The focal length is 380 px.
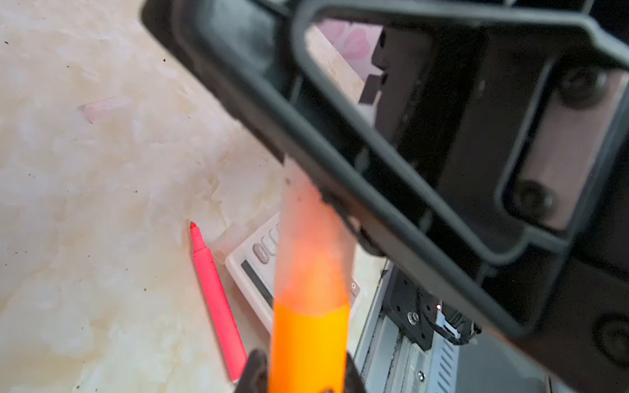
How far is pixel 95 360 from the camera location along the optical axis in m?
0.24

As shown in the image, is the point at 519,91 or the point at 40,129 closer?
the point at 519,91

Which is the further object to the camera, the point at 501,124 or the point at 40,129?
the point at 40,129

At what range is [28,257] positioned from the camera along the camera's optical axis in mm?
238

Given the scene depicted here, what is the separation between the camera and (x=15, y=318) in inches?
8.72

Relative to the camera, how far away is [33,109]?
0.28 meters

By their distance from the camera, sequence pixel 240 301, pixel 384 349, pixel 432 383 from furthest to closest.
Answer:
1. pixel 432 383
2. pixel 384 349
3. pixel 240 301

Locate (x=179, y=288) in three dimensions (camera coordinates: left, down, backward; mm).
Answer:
(105, 65, -294)

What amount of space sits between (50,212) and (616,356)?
30.0 centimetres

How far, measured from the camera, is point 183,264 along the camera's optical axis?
0.30 meters

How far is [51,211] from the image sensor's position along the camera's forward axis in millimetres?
256

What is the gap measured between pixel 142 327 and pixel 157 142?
5.96 inches

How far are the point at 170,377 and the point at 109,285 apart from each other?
0.237 ft

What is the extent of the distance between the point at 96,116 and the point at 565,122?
336mm

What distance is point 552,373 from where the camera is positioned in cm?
7.5

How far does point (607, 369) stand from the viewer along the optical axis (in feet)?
0.23

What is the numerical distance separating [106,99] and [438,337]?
429mm

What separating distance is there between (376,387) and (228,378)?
0.15m

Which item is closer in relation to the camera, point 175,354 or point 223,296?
point 175,354

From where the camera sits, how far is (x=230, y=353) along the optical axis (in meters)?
0.29

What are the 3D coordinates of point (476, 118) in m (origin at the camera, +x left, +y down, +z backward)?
(-0.033, -0.015, -0.079)

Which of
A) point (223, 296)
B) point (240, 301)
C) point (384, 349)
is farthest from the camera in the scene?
point (384, 349)

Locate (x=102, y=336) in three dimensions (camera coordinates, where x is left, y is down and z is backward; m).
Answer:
(0.138, 0.084, -0.248)
